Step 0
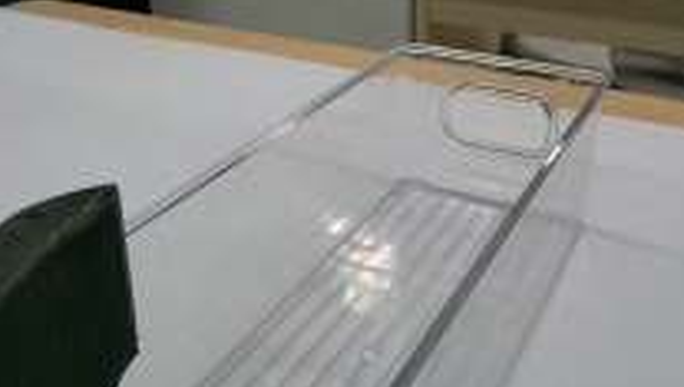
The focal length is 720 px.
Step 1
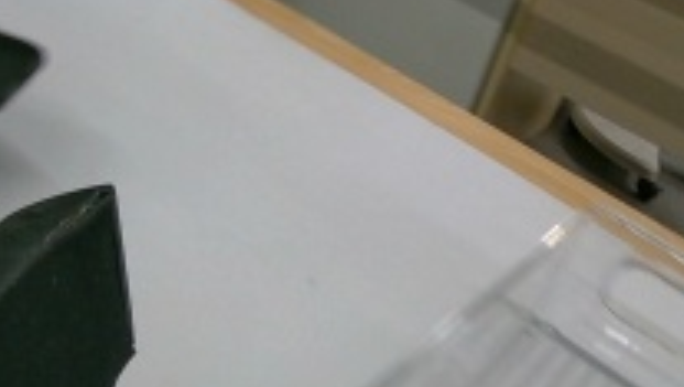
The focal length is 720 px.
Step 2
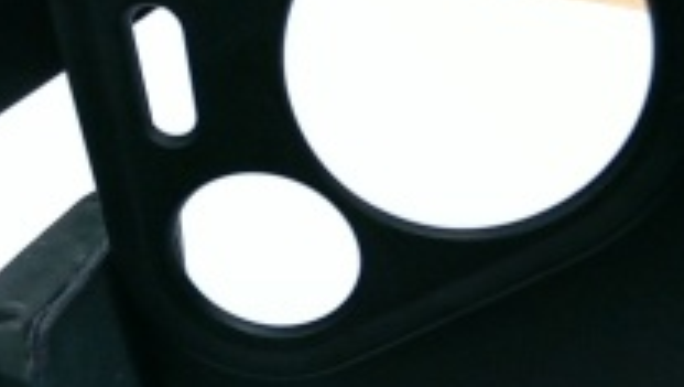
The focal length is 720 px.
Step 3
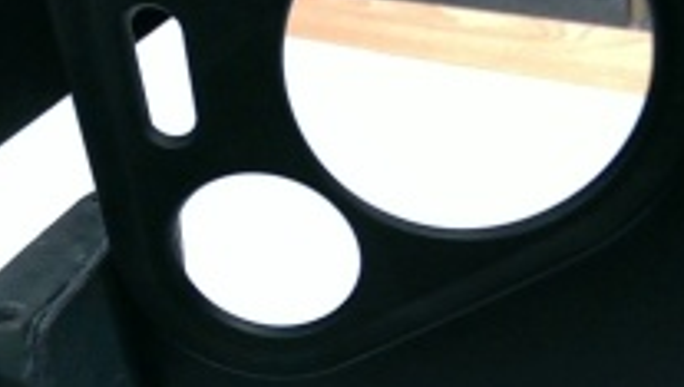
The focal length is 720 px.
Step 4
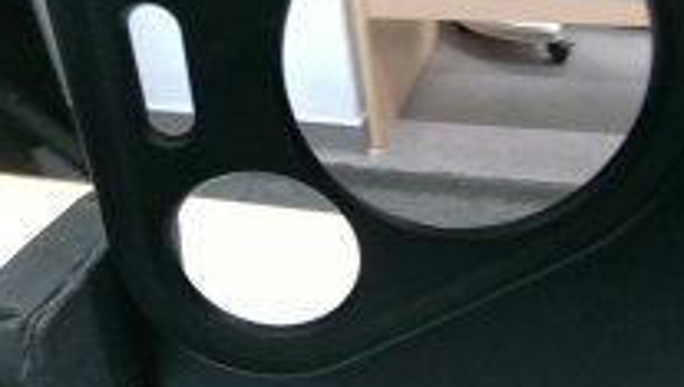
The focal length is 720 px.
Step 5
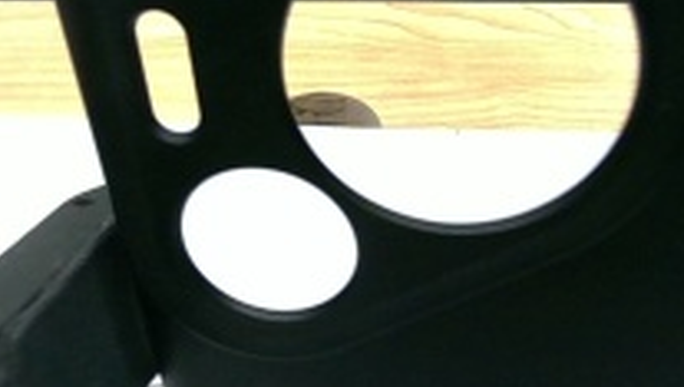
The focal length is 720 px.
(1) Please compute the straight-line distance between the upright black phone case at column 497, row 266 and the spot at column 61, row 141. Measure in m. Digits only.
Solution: 0.214
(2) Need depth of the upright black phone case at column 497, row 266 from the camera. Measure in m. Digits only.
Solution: 0.072
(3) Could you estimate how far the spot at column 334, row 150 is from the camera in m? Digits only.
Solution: 0.236
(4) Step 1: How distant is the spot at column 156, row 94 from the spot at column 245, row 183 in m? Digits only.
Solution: 0.099
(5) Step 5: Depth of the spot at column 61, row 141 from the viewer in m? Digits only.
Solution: 0.253
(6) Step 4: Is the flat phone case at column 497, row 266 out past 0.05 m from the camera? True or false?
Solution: true
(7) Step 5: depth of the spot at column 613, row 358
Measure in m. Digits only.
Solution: 0.077
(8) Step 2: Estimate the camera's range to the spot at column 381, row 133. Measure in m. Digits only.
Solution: 0.365
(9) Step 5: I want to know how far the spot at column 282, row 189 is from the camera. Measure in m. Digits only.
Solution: 0.228
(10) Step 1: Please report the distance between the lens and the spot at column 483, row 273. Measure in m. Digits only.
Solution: 0.388
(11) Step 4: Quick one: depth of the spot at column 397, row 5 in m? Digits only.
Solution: 1.448
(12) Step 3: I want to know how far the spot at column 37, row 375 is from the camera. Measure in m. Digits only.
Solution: 0.067
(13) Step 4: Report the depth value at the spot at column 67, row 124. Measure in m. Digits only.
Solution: 1.584
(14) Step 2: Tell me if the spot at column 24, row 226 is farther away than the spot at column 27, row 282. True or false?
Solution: true
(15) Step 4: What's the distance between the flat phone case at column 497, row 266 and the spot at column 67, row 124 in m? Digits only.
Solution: 1.637
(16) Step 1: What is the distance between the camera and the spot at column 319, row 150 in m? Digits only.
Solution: 0.450
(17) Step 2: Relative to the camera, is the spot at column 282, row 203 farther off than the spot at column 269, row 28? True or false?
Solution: true
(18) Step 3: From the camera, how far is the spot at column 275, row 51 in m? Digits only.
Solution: 0.062
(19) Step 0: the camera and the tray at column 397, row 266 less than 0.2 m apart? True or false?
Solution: false
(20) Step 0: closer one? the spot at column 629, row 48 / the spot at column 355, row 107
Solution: spot at column 355, row 107
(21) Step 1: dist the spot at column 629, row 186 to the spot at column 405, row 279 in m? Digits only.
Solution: 1.790
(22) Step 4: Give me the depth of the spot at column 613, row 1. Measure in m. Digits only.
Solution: 1.286
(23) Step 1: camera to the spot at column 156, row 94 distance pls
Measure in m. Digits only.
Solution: 0.452
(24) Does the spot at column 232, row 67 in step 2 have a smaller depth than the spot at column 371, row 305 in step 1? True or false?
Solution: true
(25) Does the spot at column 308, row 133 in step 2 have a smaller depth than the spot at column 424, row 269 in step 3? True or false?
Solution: false
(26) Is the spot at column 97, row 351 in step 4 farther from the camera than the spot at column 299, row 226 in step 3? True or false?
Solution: false
